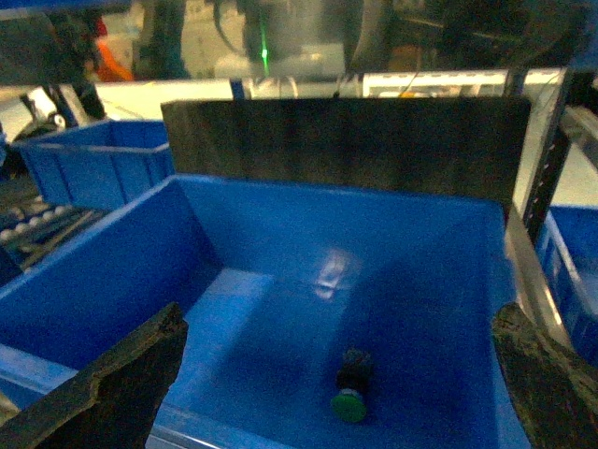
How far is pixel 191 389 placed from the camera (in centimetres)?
44.9

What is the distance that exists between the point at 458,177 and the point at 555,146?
0.506 meters

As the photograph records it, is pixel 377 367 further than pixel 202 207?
No

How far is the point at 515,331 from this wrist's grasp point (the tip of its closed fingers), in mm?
43

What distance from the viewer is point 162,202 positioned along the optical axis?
552 millimetres

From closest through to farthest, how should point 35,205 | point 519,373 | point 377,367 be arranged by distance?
point 519,373 < point 377,367 < point 35,205

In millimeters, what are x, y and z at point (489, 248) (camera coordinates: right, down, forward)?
(181, 18, 367)

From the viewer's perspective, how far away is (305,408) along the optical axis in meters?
0.412

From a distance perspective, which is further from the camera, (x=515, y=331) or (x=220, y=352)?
(x=220, y=352)

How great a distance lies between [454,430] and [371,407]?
8.5cm

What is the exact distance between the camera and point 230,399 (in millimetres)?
433

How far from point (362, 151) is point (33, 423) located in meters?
0.443

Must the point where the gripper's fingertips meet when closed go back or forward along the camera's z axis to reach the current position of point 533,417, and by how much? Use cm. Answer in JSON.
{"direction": "back", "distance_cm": 2.0}

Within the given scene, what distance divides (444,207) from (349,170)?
0.126 metres

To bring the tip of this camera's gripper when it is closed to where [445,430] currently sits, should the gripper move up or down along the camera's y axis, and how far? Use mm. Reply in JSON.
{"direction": "down", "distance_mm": 179}

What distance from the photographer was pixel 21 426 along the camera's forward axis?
63 mm

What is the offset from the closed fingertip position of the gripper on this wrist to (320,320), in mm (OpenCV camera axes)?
(12, 103, 420)

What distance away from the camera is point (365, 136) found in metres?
0.458

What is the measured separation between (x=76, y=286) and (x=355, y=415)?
34.8cm

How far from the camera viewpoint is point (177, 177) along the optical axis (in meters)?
0.582

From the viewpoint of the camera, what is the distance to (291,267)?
58.5 cm

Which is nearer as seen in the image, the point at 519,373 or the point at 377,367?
the point at 519,373

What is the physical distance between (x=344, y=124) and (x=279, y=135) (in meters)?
0.091

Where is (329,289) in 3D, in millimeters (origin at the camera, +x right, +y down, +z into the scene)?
(37, 90, 569)

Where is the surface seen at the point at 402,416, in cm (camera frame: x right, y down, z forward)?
(10.2, 19.7, 39.1)

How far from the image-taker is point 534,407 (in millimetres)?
81

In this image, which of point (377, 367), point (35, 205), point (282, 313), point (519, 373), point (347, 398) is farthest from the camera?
point (35, 205)
